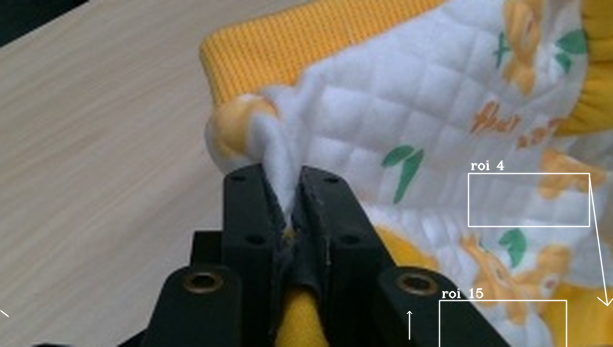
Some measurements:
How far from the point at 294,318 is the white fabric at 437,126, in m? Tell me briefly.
Roughly 0.059 m in a straight line.
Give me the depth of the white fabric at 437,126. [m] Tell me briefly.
0.117 m, roughly.
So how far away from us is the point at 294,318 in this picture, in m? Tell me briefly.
Looks like 0.082 m.
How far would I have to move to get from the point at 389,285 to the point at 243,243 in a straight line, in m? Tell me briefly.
Roughly 0.023 m.
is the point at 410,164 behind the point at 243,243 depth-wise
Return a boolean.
True
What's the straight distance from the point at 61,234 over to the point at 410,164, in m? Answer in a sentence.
It's about 0.205 m.
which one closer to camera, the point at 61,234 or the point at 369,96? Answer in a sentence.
The point at 369,96 is closer.
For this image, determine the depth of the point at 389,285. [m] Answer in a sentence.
Its depth is about 0.070 m.
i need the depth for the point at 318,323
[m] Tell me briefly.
Roughly 0.082 m.
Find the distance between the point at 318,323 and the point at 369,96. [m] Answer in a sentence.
It's about 0.048 m.
